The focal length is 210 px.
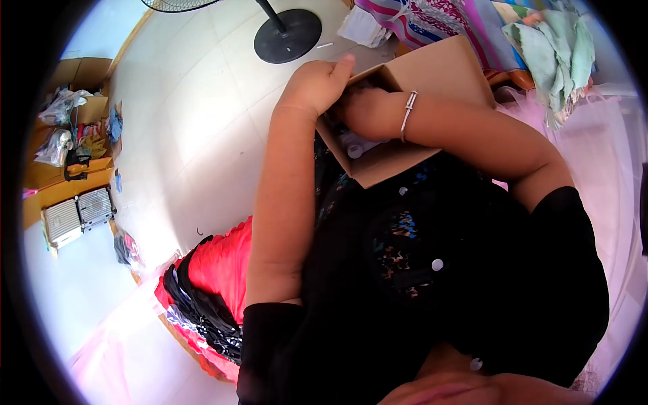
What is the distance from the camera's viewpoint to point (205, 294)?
0.71m

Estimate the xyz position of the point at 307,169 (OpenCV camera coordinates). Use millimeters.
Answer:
(-37, -45, 231)

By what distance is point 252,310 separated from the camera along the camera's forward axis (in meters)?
0.20

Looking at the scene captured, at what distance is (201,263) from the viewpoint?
698mm

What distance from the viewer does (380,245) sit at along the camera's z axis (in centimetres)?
17.1

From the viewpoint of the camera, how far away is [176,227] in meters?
1.24

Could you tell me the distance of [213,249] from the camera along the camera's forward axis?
71.0 cm

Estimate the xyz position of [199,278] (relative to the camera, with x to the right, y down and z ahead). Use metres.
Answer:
(-0.615, 0.305, 0.721)

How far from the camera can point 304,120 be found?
219 mm

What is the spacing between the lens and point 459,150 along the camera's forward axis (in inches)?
8.36

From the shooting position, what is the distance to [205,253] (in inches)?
28.43

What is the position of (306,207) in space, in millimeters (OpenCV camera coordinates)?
(-38, -2, 231)
